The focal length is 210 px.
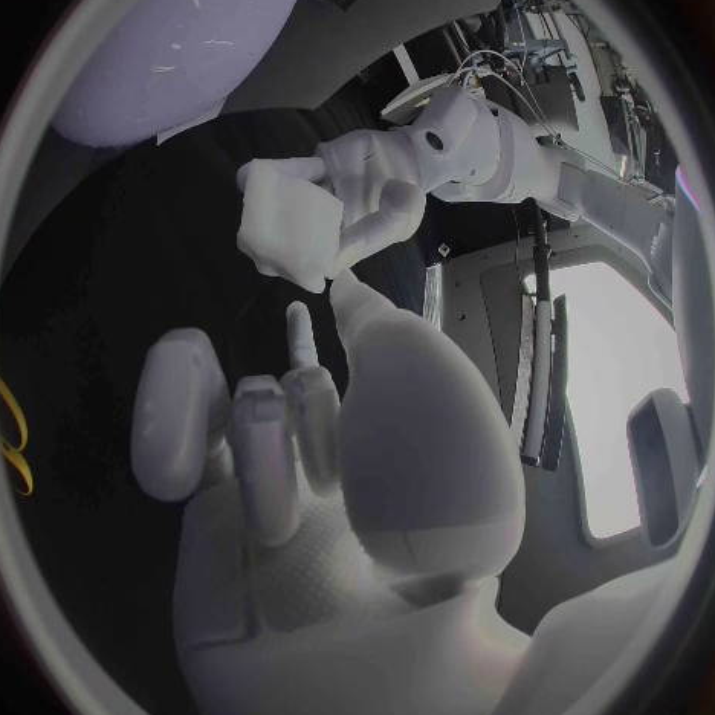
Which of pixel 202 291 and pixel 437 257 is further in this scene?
pixel 437 257

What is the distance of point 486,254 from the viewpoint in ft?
8.028

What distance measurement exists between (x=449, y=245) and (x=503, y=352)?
5.626 ft

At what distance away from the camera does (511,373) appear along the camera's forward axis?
1.462m

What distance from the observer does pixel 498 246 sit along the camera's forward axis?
239.4 cm

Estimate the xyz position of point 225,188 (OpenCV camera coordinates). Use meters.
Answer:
(-0.449, -0.465, 0.526)

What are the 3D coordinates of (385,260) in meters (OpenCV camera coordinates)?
(0.234, -0.637, 1.611)

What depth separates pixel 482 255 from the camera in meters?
2.478

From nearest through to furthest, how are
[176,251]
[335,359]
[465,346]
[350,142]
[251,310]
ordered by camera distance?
[350,142]
[176,251]
[251,310]
[335,359]
[465,346]

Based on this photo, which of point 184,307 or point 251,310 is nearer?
point 184,307

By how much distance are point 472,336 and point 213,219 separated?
2.121 meters

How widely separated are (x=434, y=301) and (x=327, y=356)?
199.2cm

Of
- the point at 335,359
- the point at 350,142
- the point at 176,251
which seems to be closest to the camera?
the point at 350,142

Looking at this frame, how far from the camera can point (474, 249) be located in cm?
263.0

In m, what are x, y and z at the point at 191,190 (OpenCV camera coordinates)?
(-0.505, -0.413, 0.424)

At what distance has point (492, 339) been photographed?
1.724 m

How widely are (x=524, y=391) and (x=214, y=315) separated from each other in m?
0.842

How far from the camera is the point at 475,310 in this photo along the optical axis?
6.633 ft

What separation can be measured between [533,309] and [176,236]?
3.340 ft

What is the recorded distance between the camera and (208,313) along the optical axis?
48.4cm

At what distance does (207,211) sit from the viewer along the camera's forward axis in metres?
0.474

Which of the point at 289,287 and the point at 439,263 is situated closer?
the point at 289,287

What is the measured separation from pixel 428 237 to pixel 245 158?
2.757 m
